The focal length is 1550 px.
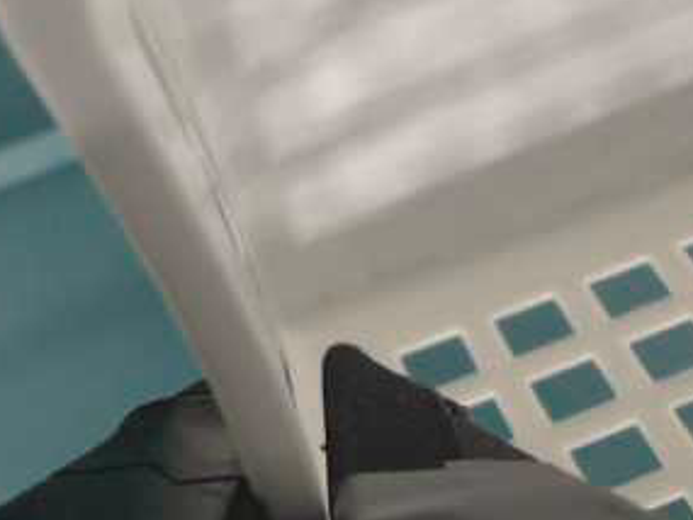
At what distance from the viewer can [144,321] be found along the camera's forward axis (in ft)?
1.92

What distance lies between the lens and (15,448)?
0.59m

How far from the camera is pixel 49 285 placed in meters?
0.57

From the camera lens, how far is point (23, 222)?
1.830 ft
